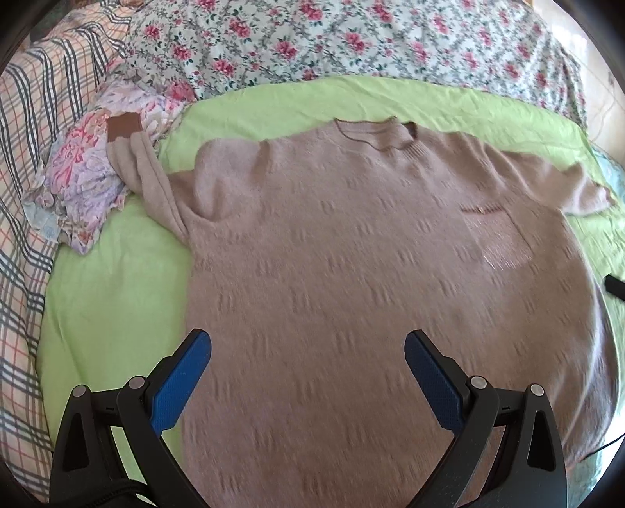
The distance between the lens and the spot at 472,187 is 264 mm.
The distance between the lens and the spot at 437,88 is 359 mm.
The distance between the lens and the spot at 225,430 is 144 mm.
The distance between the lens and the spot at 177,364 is 78 mm.
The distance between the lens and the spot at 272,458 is 130 mm.
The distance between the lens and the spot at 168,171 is 350 mm.
